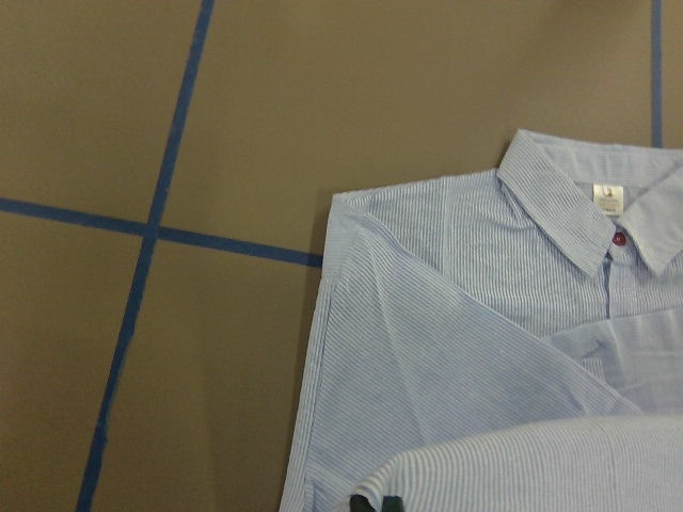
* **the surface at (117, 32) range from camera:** 400 mm.
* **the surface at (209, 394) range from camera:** 347 mm.
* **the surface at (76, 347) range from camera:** 347 mm.
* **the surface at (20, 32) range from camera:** 392 mm.
